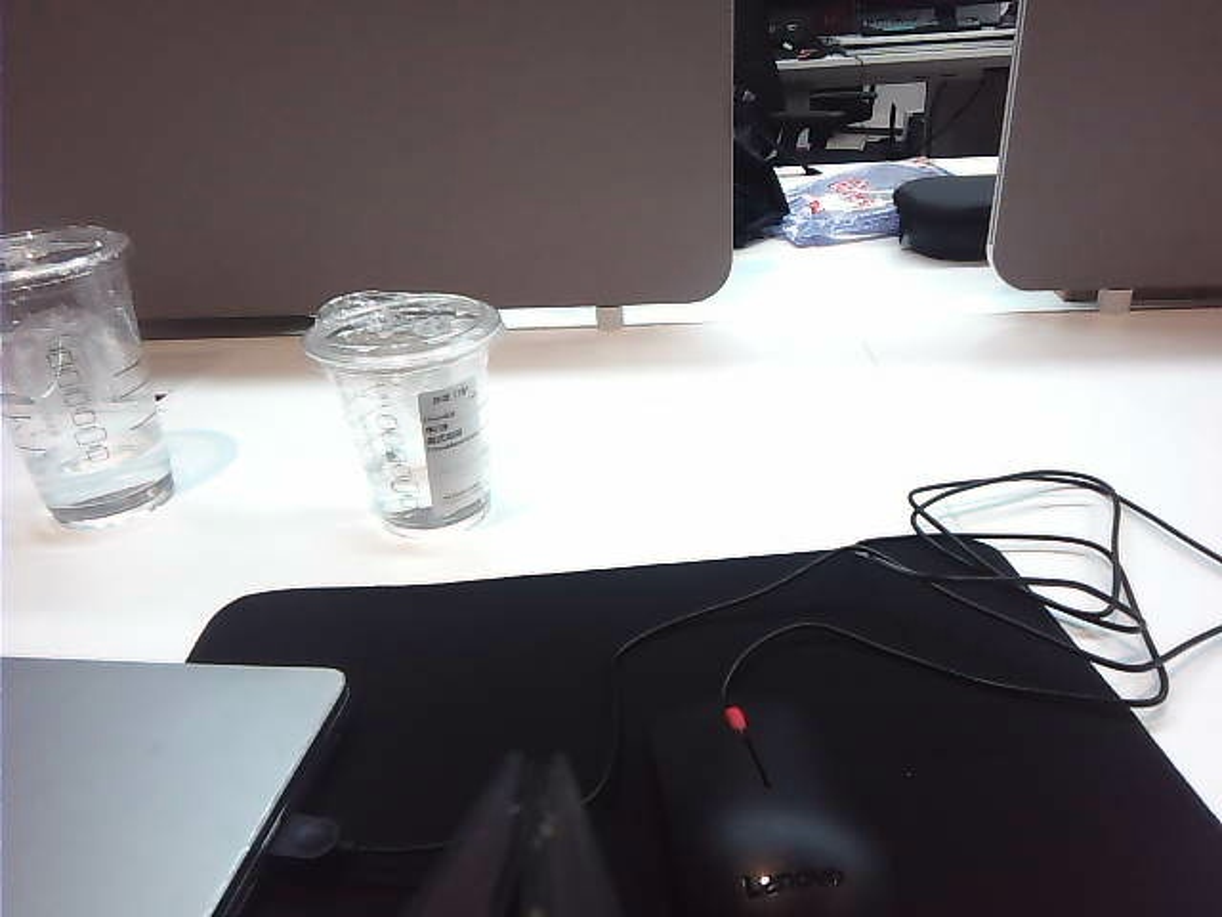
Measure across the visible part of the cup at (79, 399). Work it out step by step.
Physical span ≈ 15.6 cm
Edge pixels: (46, 229), (103, 523)
Span in pixels = √((103 - 46)² + (523 - 229)²) = 299 px
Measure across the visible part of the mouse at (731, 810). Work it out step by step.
Physical span ≈ 5.6 cm
Edge pixels: (663, 810), (852, 810)
Span in pixels = 852 - 663 = 189 px
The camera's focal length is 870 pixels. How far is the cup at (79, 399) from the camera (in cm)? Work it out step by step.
Depth = focal length · physical span / span in pixels = 870 · 15.6 / 299 = 45.4 cm
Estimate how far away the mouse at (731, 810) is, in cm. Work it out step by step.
Depth = focal length · physical span / span in pixels = 870 · 5.6 / 189 = 25.8 cm
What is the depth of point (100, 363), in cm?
44.5
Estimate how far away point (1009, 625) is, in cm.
35.3
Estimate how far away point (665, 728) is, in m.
0.29
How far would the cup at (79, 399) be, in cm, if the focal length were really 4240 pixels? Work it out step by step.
Depth = focal length · physical span / span in pixels = 4240 · 15.6 / 299 = 221.2 cm
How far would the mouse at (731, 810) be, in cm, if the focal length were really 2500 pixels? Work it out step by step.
Depth = focal length · physical span / span in pixels = 2500 · 5.6 / 189 = 74.1 cm
